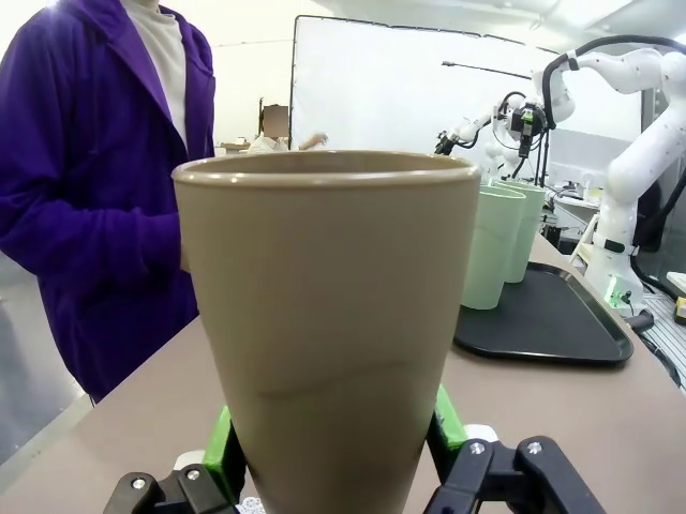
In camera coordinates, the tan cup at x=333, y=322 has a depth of 6.9 cm.
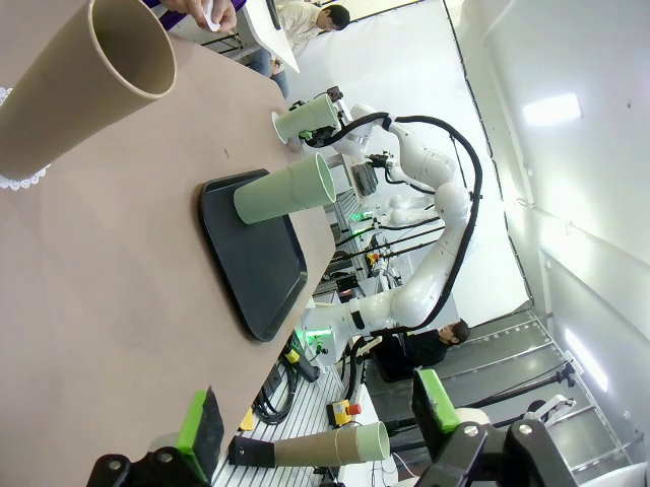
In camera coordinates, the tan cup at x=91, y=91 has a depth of 16.3 cm.
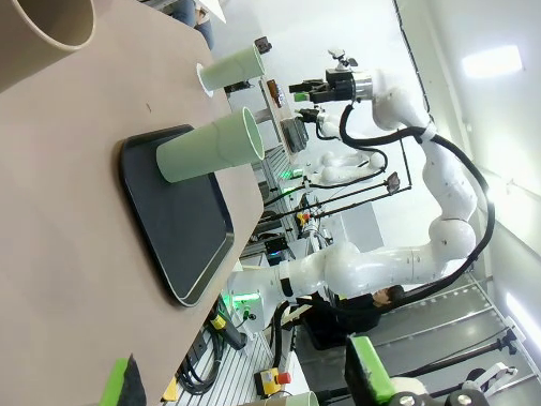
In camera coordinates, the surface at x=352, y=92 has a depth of 96.7 cm.
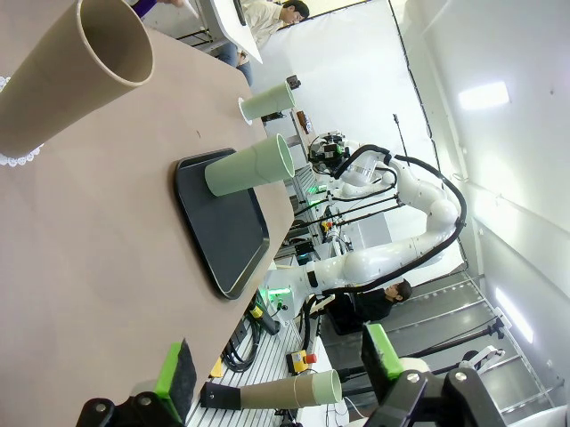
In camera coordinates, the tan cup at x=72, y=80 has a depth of 16.2 cm.
